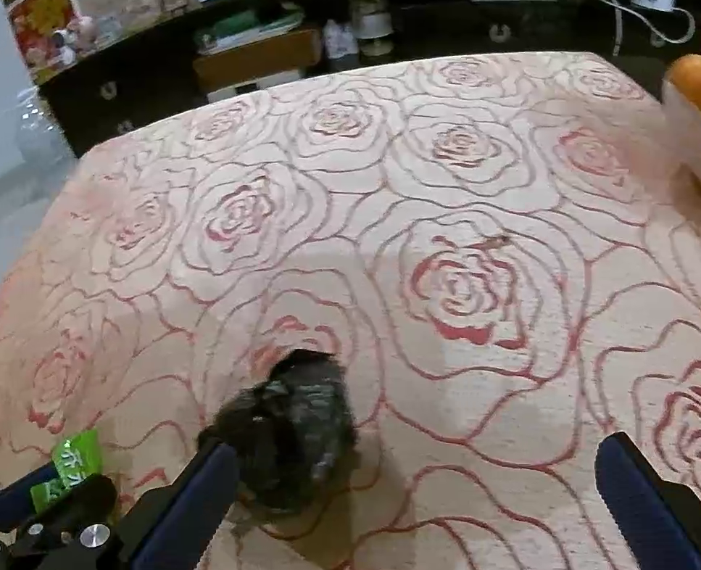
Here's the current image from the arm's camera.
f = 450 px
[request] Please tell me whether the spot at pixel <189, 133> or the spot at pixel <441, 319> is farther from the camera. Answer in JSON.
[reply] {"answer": "spot at pixel <189, 133>"}
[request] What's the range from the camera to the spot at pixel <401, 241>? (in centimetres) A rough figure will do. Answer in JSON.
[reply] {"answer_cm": 25}
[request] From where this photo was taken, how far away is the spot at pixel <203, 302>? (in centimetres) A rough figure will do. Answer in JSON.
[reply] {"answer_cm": 25}
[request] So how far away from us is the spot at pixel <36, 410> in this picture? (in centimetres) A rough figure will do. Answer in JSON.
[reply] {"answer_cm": 23}
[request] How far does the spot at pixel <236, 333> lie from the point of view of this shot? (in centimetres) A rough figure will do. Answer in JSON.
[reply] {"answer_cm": 23}
